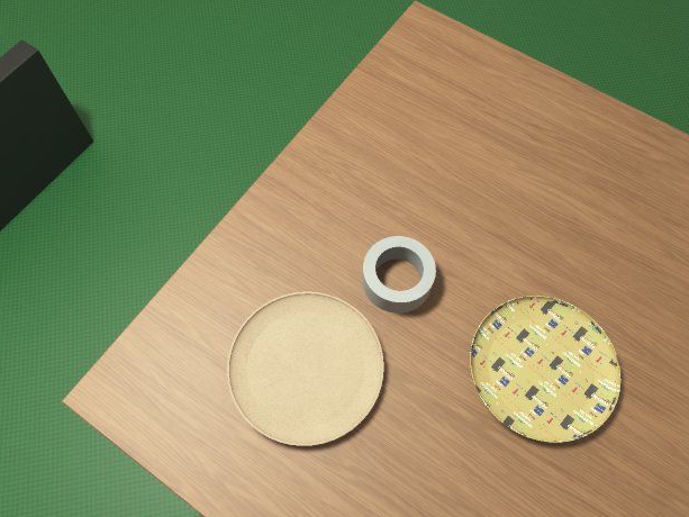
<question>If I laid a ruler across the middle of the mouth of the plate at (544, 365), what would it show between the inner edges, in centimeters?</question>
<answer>22.3</answer>
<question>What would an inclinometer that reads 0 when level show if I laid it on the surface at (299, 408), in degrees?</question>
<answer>0</answer>
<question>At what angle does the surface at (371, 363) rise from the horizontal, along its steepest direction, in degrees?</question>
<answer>21</answer>
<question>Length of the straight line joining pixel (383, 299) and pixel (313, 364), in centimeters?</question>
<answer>14.8</answer>
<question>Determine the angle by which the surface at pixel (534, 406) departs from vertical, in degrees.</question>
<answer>90</answer>
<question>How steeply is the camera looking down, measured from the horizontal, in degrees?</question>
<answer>65</answer>
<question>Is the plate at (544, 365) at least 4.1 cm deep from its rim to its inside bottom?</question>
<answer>Nope</answer>
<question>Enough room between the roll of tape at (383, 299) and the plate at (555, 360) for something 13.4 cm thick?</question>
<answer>Nope</answer>
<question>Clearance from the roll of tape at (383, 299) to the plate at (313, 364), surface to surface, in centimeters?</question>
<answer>3.1</answer>
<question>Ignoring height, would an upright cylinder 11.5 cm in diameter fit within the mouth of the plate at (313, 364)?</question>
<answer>Yep</answer>
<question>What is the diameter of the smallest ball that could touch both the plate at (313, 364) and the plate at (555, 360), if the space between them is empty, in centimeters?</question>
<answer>13.0</answer>
